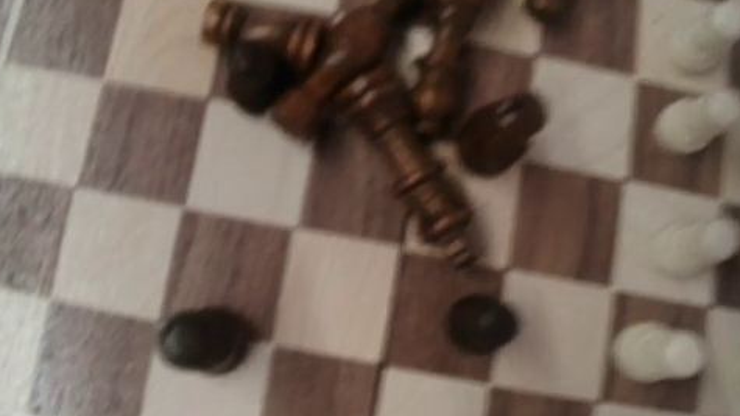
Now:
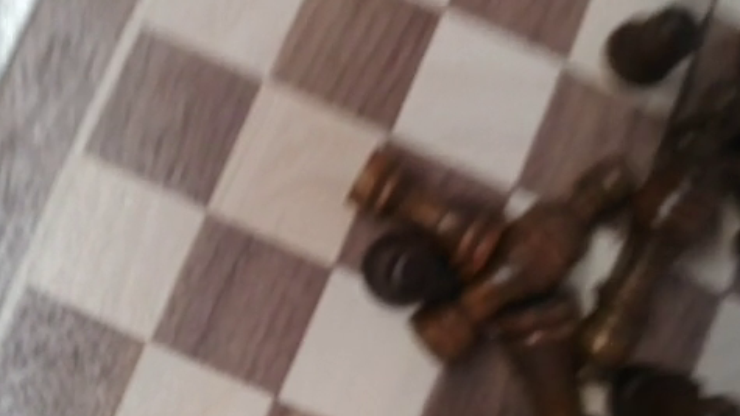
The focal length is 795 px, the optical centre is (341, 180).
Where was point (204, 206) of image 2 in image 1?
[100, 78]
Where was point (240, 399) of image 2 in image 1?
[156, 215]
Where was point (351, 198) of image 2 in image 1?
[205, 38]
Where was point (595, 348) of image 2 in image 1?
[425, 101]
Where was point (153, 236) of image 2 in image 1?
[67, 108]
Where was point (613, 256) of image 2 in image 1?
[428, 43]
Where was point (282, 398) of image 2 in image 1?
[189, 207]
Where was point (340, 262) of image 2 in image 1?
[213, 94]
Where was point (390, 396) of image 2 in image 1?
[274, 187]
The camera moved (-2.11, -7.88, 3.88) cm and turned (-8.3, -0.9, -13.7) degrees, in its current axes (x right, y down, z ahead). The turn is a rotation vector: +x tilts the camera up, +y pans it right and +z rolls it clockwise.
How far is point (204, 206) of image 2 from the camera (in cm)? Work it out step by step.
Match in image 1: (100, 78)
Lens distortion: small
Corrected for the turn = (100, 78) rotated by (8.3, 0.9, 13.7) degrees = (151, -96)
Parallax in y = -96 - 206 = -302 px
Pixels from centre = -96 - 180 = -276 px
Depth = (focal length * move down - pixels from centre * move ahead) / parallax = (795 * (-7.88) - (-276) * 3.88) / (-302) = (-6264.6 - (-1070.88)) / (-302) = -5193.72 / (-302) = 17.2 cm
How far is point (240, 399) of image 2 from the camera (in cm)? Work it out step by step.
Match in image 1: (156, 215)
Lens distortion: small
Corrected for the turn = (156, 215) rotated by (8.3, 0.9, 13.7) degrees = (178, 57)
Parallax in y = 57 - 399 = -342 px
Pixels from centre = 57 - 180 = -123 px
Depth = (focal length * move down - pixels from centre * move ahead) / parallax = (795 * (-7.88) - (-123) * 3.88) / (-342) = (-6264.6 - (-477.24)) / (-342) = -5787.36 / (-342) = 16.9 cm
